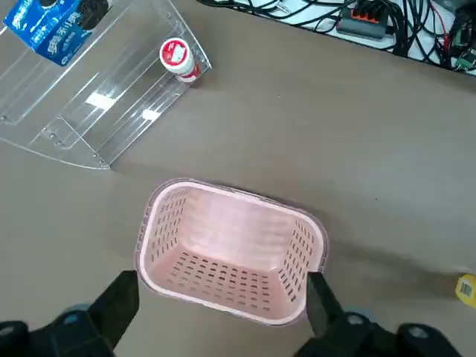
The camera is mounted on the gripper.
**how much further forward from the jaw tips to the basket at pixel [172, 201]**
~37.8 cm

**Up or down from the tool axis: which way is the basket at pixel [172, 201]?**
down

